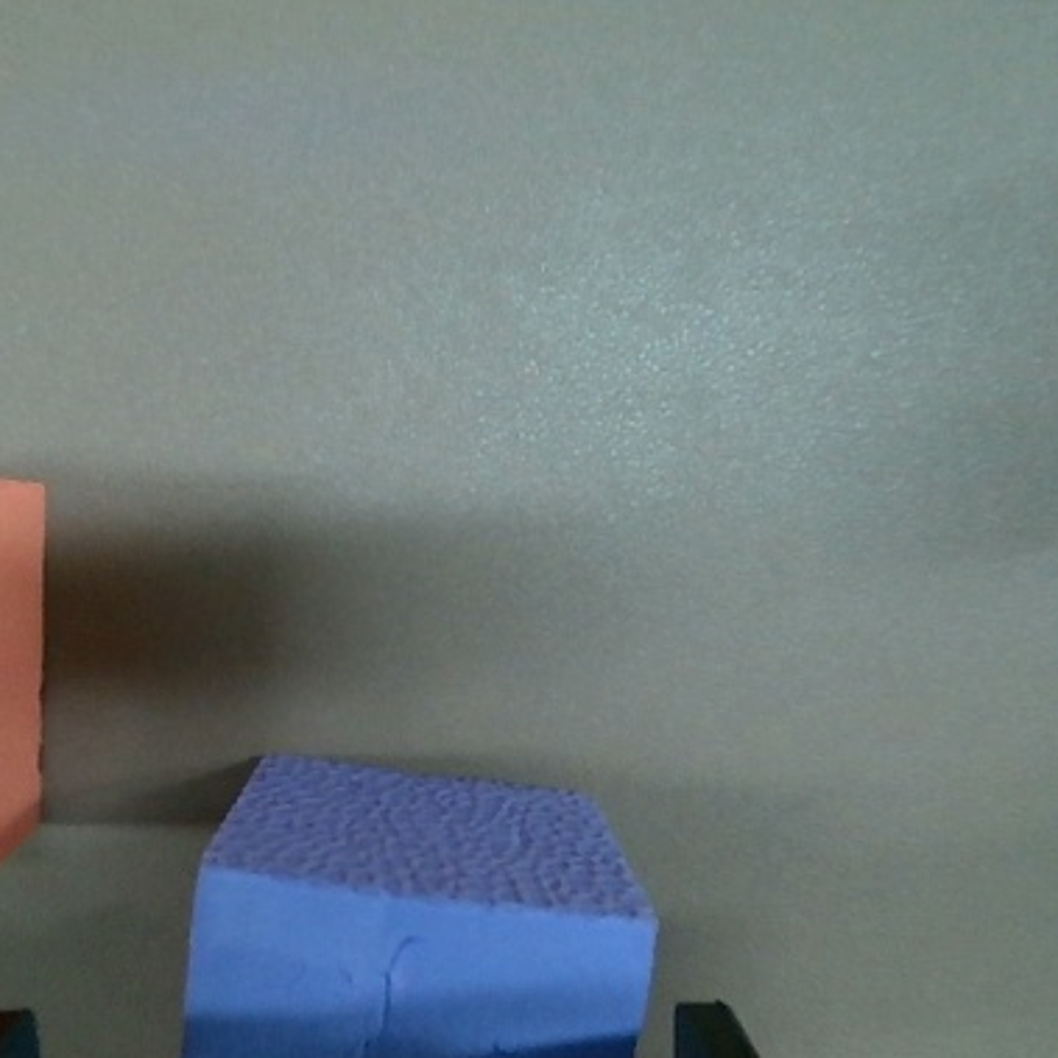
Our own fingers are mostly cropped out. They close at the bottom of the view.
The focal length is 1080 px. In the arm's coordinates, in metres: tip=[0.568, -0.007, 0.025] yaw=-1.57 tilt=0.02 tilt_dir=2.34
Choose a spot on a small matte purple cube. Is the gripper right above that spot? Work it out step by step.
Small matte purple cube: pixel (411, 1031)
Spot straight below the gripper: (359, 1020)
Offset right in the image: about 0.008 m
Offset up in the image: about 0.012 m
Image right, in the arm's axes = (cos(yaw), sin(yaw)) = (cos(-1.57), sin(-1.57)) = (0.001, -1.000)
Image up, in the arm's axes = (-sin(yaw), cos(yaw)) = (1.000, 0.001)
Move = offset right * image right + offset up * image up = 0.008 * (0.001, -1.000) + 0.012 * (1.000, 0.001) = (0.012, -0.008) m
Goal = tip + move = (0.568, -0.007) + (0.012, -0.008) = (0.580, -0.015) m
Distance to move = sqrt(0.012^2 + (-0.008)^2) = 0.014 m
Lined up (within 0.02 m)? 0.014 < 0.02, so yes
